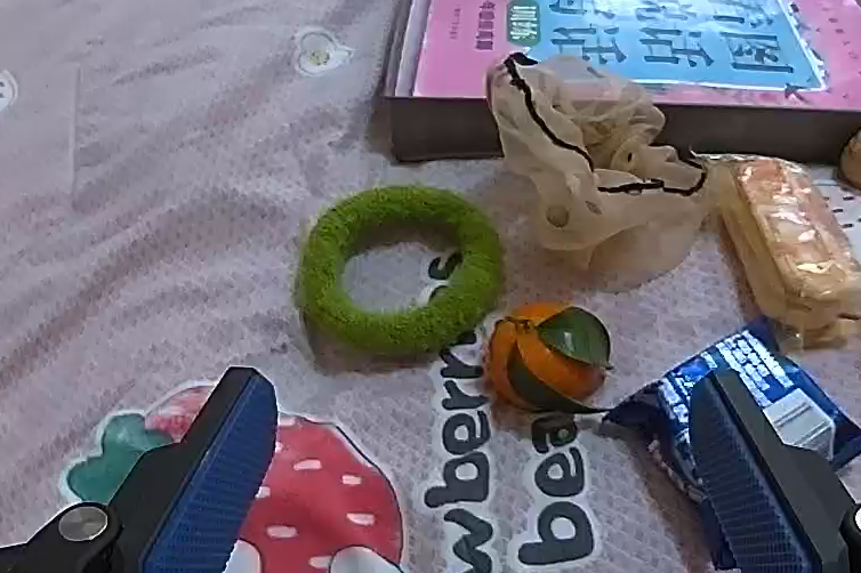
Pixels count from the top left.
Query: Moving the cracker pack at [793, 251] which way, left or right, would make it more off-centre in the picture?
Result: Right
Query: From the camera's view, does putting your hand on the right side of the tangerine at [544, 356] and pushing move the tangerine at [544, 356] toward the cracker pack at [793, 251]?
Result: No
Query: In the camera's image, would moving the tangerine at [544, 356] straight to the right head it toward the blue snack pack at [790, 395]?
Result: Yes
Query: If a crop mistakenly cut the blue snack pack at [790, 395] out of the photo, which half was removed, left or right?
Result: Right
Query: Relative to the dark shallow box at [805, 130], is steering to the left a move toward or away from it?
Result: Away from
